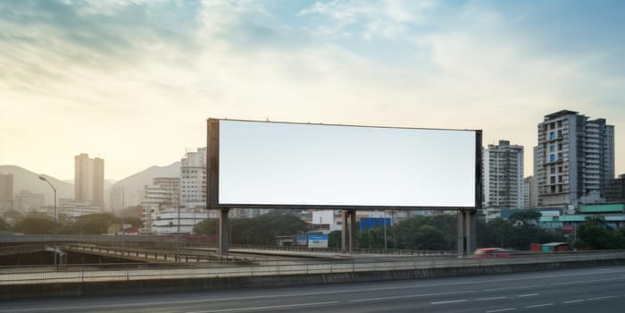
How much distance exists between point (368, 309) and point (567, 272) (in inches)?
1005

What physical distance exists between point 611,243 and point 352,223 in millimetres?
41485

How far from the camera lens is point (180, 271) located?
32.2 metres

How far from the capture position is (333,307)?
69.3 ft

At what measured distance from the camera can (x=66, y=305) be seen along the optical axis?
21.7m

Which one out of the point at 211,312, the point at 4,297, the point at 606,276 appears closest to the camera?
the point at 211,312

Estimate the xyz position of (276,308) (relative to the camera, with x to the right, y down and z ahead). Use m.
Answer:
(-1.39, 5.83, 20.80)

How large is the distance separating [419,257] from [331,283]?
24.8m

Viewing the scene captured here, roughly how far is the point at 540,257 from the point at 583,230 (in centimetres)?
4093

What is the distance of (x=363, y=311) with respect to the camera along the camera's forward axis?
19906mm

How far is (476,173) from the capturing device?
51.2 meters

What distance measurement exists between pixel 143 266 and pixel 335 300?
15.3 meters

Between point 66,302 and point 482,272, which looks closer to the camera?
point 66,302

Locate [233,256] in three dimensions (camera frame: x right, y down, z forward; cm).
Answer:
(-975, 1229, 6662)

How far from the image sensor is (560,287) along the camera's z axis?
1113 inches

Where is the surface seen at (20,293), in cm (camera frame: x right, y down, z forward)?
(-1293, 608, 2395)

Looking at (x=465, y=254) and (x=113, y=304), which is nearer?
(x=113, y=304)

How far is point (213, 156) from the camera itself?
45219 millimetres

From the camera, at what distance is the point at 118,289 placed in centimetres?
2577

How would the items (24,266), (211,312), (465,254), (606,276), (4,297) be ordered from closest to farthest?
(211,312) < (4,297) < (24,266) < (606,276) < (465,254)

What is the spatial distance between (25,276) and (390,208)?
30.4 m

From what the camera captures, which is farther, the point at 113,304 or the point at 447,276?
the point at 447,276

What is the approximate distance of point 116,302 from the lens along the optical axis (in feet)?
74.1
